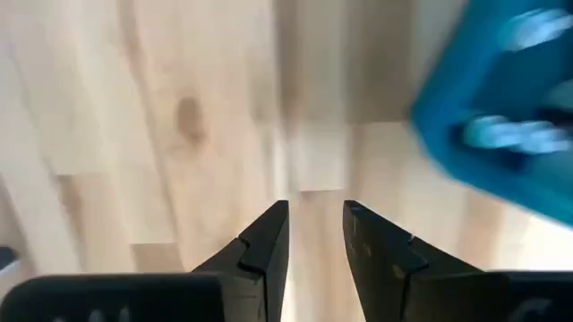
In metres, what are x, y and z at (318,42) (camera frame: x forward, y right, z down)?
(0.181, 0.016, -0.075)

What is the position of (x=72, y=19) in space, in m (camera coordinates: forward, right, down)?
(0.179, -0.137, -0.089)

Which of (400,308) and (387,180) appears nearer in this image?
(400,308)

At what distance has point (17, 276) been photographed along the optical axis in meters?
0.248

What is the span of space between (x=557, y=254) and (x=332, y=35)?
245 mm

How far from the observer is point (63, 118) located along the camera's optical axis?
0.200m

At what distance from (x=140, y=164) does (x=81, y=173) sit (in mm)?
47

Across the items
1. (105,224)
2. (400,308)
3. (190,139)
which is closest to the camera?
(400,308)

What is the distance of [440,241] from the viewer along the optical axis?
22.8cm

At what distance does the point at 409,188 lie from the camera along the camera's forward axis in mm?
213

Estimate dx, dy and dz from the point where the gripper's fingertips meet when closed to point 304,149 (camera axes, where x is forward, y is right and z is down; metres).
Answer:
(0.096, -0.002, -0.027)

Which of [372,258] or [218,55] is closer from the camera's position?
[372,258]

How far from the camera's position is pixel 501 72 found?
0.184m

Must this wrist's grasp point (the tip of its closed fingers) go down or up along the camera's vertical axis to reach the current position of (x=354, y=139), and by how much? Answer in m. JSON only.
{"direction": "up", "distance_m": 0.034}

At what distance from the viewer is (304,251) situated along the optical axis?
0.767ft

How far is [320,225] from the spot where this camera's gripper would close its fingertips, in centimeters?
12.1

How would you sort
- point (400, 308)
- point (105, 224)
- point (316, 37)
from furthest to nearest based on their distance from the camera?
point (105, 224)
point (316, 37)
point (400, 308)

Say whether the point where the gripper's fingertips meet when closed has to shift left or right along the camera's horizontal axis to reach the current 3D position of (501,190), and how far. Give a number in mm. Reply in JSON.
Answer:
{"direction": "right", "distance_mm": 101}

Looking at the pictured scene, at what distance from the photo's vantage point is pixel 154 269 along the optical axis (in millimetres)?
243

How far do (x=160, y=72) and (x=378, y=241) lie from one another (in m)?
0.177

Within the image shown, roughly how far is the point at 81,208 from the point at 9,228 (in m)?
0.066

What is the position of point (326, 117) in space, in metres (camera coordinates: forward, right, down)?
(0.197, 0.023, -0.030)

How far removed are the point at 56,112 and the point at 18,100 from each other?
2.6 cm

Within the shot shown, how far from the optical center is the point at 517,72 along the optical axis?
18.4cm

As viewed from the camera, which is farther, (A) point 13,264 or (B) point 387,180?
(A) point 13,264

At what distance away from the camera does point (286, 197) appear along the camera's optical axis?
21.8cm
